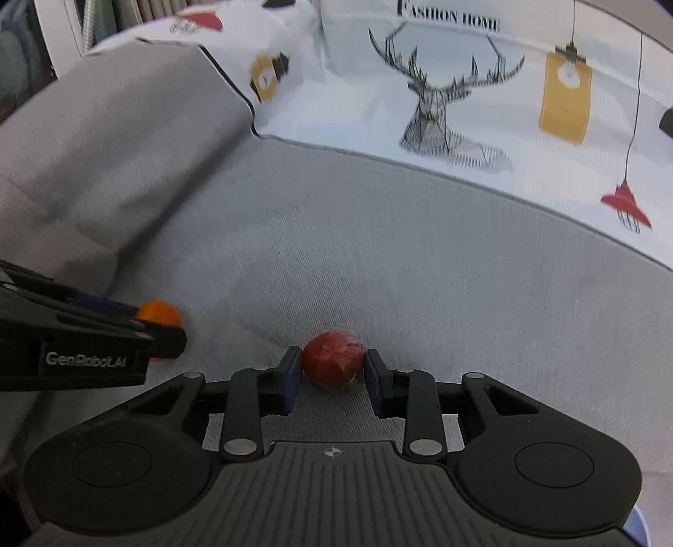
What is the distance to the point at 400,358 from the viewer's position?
0.580ft

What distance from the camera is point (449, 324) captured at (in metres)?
0.19

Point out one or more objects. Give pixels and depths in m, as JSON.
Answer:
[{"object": "red fruit", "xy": [333, 358], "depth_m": 0.136}]

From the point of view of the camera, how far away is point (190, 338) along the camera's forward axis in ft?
0.63

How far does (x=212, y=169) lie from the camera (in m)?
0.29

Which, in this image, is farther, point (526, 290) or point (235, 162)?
point (235, 162)

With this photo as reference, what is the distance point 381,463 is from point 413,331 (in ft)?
0.45

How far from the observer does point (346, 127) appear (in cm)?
33.4

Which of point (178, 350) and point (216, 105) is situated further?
point (216, 105)

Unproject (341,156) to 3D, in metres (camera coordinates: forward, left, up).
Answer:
(0.302, -0.008, 0.128)

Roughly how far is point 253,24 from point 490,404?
41.7 cm

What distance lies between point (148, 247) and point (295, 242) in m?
0.14

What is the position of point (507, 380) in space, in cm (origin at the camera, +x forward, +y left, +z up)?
(16.0, -10.3, -5.8)

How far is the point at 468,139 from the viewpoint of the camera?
0.30 meters

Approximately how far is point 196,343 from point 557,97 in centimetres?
43.5

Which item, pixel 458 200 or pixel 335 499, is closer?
pixel 335 499

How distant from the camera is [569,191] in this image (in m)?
0.25

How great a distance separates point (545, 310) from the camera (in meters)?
0.18
